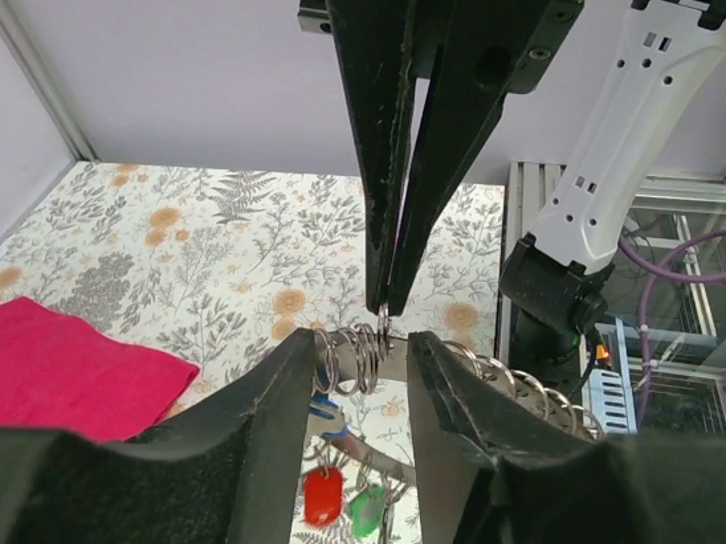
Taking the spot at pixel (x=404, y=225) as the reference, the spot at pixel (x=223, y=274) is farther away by fifty-three centimetres.
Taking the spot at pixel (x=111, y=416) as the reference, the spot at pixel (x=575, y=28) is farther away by nine centimetres.
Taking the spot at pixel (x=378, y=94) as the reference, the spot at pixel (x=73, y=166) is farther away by seventy-seven centimetres.
